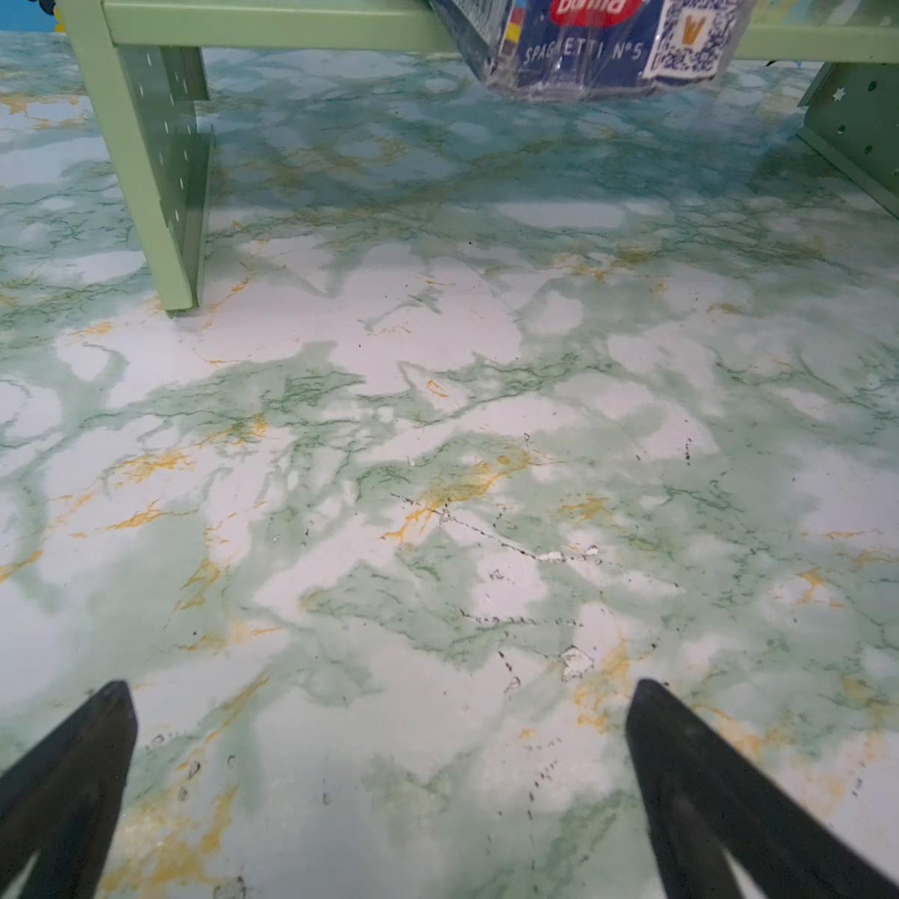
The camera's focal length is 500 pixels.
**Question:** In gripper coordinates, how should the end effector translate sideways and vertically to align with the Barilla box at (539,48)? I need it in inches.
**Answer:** Move 1.5 inches to the right and 4.2 inches up.

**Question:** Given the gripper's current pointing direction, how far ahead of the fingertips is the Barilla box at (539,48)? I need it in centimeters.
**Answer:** 8.0 centimeters forward.

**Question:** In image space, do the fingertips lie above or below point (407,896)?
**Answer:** In the image, the fingertips are above point (407,896).

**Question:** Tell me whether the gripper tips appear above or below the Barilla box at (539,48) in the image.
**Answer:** In the image, the gripper tips are below the Barilla box at (539,48).

